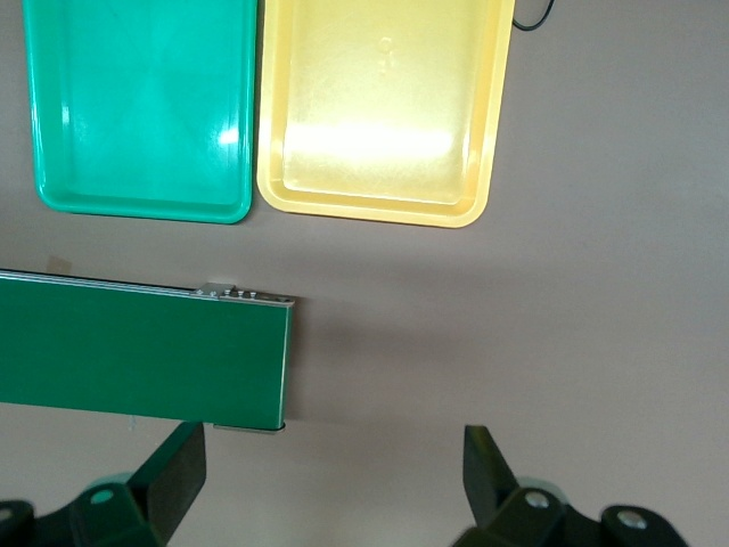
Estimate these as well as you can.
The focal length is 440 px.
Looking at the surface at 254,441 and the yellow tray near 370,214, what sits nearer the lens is the yellow tray near 370,214.
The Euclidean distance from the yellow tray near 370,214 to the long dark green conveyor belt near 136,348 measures 0.307 metres.
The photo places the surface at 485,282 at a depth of 0.550 metres.
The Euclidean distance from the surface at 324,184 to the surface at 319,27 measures 0.175 metres.
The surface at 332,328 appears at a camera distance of 0.563 metres.
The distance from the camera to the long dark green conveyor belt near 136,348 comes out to 0.495 metres.
